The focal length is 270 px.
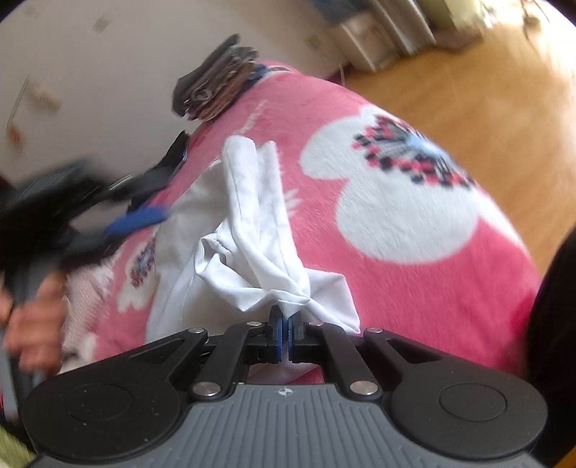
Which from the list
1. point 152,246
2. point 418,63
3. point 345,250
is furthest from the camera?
point 418,63

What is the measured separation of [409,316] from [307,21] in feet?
5.557

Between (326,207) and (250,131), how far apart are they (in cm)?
27.4

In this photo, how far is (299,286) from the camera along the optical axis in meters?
0.149

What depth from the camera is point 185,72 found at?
4.042 ft

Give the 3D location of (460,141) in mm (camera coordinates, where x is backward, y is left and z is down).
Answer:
(-690, -559, -346)

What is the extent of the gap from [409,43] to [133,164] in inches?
71.64

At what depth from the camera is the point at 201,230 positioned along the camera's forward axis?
275 millimetres

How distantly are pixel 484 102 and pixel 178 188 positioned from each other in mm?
1044

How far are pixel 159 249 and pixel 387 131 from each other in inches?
12.11

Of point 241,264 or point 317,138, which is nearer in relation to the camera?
point 241,264

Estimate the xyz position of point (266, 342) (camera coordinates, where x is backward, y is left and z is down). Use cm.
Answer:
(-9.7, 0.8, 3.5)

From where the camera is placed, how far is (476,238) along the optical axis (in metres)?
0.137

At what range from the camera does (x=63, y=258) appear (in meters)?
0.171

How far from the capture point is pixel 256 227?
175 millimetres

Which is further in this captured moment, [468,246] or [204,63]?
[204,63]

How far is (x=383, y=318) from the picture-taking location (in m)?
0.145

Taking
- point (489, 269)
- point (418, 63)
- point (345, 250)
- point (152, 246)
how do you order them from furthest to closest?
1. point (418, 63)
2. point (152, 246)
3. point (345, 250)
4. point (489, 269)

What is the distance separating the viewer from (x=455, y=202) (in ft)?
0.510

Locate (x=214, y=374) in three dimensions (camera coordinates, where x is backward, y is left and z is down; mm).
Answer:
(-62, 19, 32)

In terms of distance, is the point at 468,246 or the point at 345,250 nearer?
the point at 468,246

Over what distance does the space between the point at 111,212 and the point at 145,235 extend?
1503 millimetres

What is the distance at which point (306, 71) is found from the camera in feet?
4.514
